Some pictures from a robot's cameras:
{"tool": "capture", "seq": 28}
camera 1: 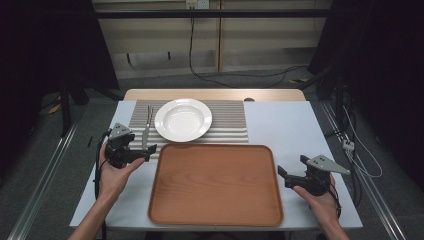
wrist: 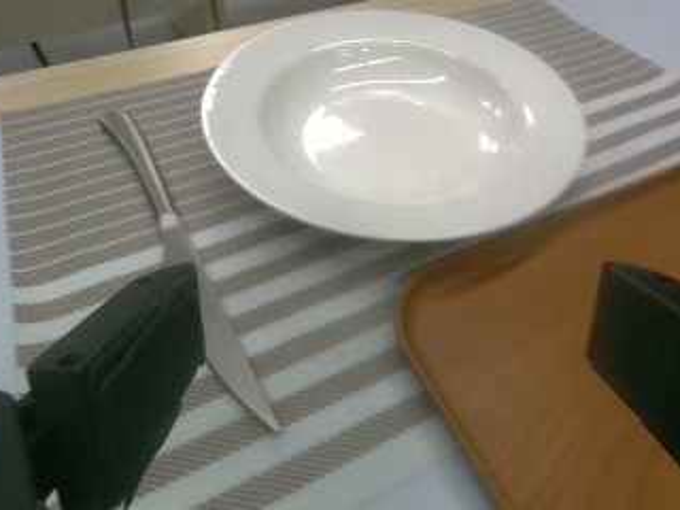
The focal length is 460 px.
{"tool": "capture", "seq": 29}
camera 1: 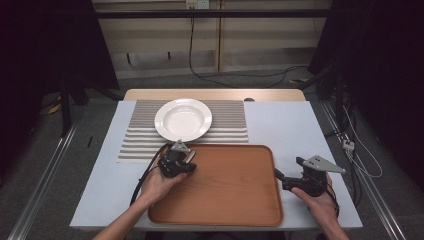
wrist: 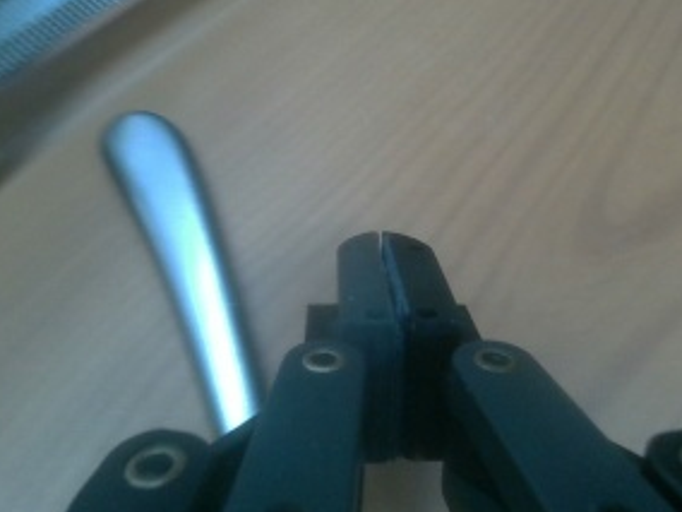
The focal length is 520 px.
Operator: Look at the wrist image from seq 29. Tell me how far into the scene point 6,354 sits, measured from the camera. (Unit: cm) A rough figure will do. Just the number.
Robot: 10
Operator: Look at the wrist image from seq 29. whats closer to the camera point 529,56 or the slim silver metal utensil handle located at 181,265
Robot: slim silver metal utensil handle located at 181,265
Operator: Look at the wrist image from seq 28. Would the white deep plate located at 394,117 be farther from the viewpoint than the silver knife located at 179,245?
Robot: yep
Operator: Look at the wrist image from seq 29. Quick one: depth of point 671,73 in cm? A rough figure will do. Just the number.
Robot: 15
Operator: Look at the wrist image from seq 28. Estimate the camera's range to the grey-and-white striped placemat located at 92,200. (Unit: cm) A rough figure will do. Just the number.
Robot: 25
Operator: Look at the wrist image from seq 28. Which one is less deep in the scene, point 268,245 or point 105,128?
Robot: point 268,245
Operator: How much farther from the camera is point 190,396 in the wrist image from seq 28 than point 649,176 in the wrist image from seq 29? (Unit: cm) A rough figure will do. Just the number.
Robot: 5
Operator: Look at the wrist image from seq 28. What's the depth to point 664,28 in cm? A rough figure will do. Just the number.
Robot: 39
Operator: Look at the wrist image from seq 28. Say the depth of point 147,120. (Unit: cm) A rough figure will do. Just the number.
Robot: 30
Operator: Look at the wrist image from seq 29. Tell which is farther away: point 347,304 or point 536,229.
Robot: point 536,229
